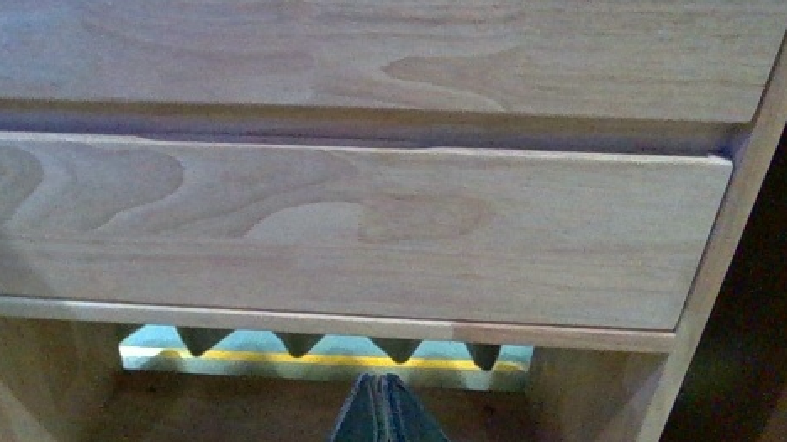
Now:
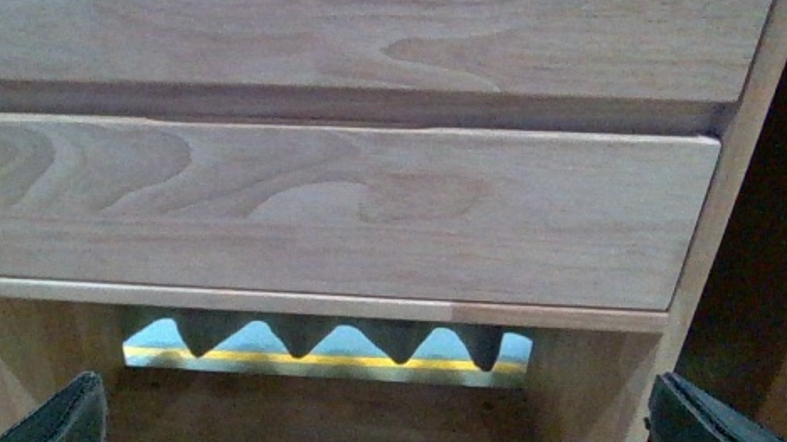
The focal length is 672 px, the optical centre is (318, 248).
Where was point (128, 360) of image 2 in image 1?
[125, 361]
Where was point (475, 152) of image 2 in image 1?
[477, 172]
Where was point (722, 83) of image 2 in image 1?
[735, 103]
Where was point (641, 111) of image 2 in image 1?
[650, 131]
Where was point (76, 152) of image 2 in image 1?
[66, 171]
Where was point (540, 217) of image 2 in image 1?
[545, 238]
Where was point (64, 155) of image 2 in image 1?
[53, 174]
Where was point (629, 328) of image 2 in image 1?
[634, 348]
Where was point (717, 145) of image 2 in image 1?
[729, 165]
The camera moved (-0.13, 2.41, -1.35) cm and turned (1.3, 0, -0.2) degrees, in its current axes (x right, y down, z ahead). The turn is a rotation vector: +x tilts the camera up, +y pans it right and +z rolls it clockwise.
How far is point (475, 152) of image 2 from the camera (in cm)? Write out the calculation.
Match in image 1: (477, 172)
Lens distortion: small
Without the rotation = (477, 172) rotated by (-1.3, 0, 0.2) degrees = (477, 188)
Parallax in y = 188 - 152 = 36 px
Pixels from centre = 188 - 248 = -60 px
Depth = (focal length * move down - pixels from centre * move ahead) / parallax = (672 * 2.41 - (-60) * (-1.35)) / 36 = (1619.52 - 81) / 36 = 1538.52 / 36 = 42.7 cm
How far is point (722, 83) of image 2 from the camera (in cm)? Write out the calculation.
Match in image 1: (735, 103)
Lens distortion: small
Without the rotation = (735, 103) rotated by (-1.3, 0, 0.2) degrees = (734, 120)
Parallax in y = 120 - 83 = 37 px
Pixels from centre = 120 - 248 = -128 px
Depth = (focal length * move down - pixels from centre * move ahead) / parallax = (672 * 2.41 - (-128) * (-1.35)) / 37 = (1619.52 - 172.8) / 37 = 1446.72 / 37 = 39.1 cm
